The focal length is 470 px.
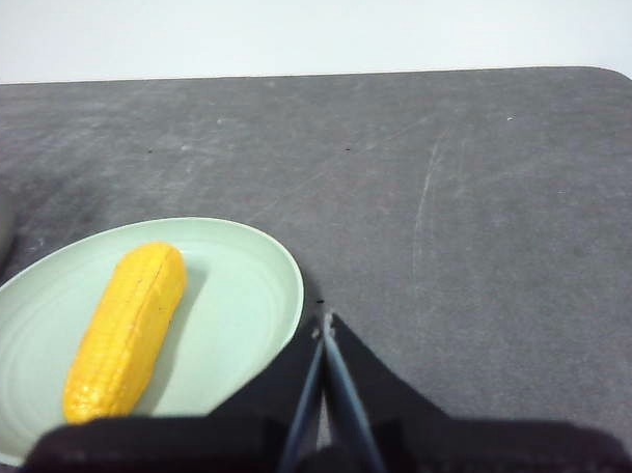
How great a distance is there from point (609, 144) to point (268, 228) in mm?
360

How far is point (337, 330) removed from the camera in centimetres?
11.7

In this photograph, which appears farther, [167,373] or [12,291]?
[12,291]

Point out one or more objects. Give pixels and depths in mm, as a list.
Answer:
- plate [240,299]: 313 mm

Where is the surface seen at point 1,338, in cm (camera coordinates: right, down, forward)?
(-19.1, 6.2, 28.9)

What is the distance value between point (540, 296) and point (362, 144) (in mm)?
273

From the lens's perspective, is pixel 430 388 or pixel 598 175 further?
pixel 598 175

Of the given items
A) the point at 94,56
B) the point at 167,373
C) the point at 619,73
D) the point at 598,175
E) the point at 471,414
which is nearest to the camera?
the point at 471,414

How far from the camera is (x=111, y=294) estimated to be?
273 millimetres

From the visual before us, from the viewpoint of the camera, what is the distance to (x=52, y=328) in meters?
0.303

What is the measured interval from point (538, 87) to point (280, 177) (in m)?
0.402

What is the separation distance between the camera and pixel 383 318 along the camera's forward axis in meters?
0.295

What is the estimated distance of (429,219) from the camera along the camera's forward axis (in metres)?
0.383

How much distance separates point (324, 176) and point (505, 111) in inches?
10.37

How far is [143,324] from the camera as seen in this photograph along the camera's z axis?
259mm

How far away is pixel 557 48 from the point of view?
0.686 metres

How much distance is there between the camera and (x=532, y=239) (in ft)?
1.153

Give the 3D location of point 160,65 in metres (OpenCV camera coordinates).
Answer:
(-0.255, -0.280, 0.776)
